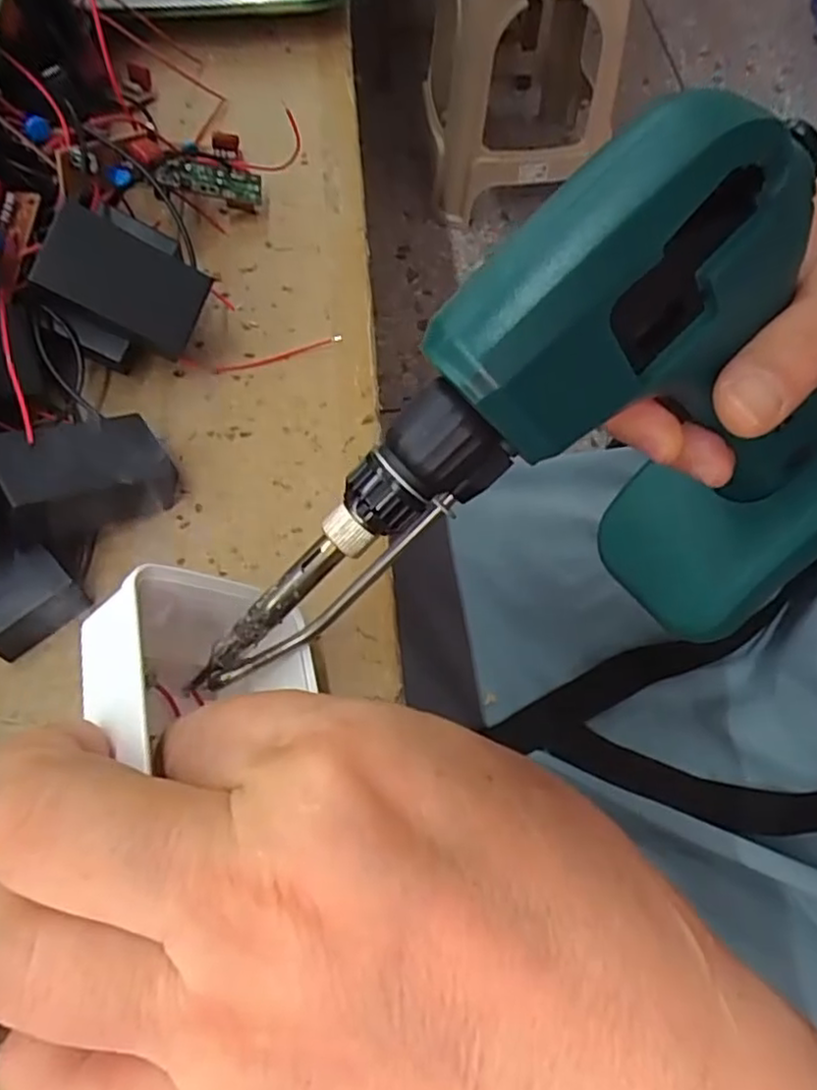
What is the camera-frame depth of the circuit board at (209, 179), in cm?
28.4
